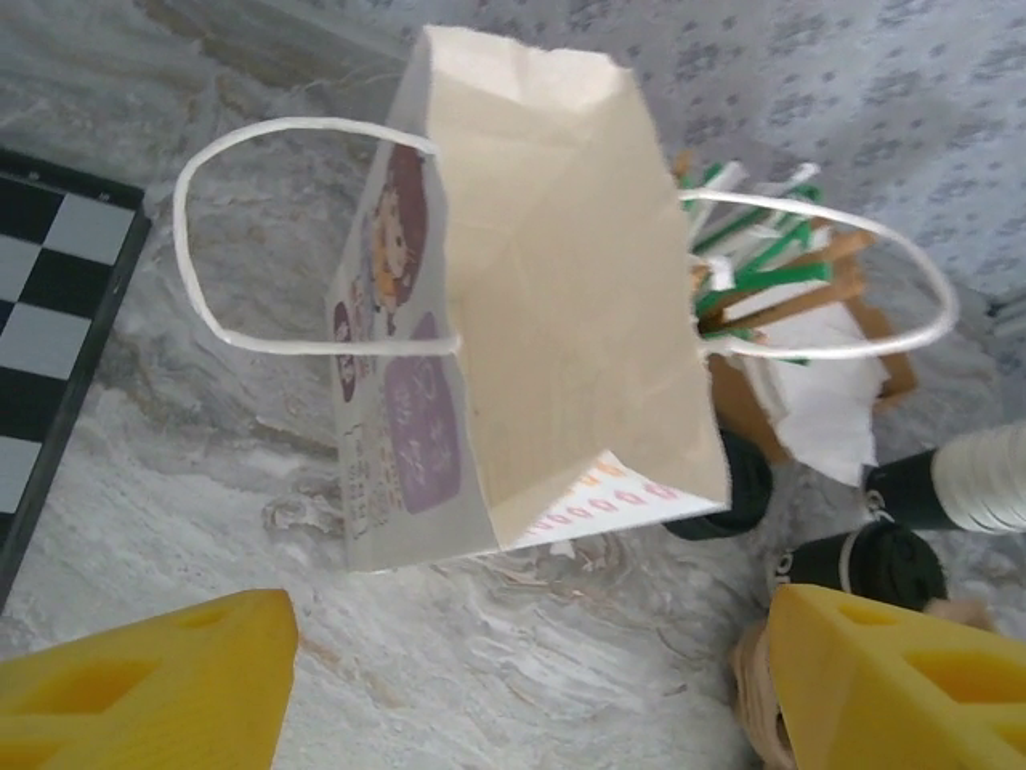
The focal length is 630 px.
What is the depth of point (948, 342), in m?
0.778
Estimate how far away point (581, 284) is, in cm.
36.0
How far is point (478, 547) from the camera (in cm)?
21.8
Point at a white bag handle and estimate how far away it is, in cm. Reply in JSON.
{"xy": [443, 345], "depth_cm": 21.1}
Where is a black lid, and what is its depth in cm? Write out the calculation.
Pixel: (895, 568)
Edges: (852, 552), (945, 578)
Size in pixels = sqrt((945 - 852)**2 + (578 - 552)**2) = 97 px
True size ~ 7.3 cm
Distance = focal length * true size / size in pixels = 630 * 7.3 / 97 = 47.4 cm
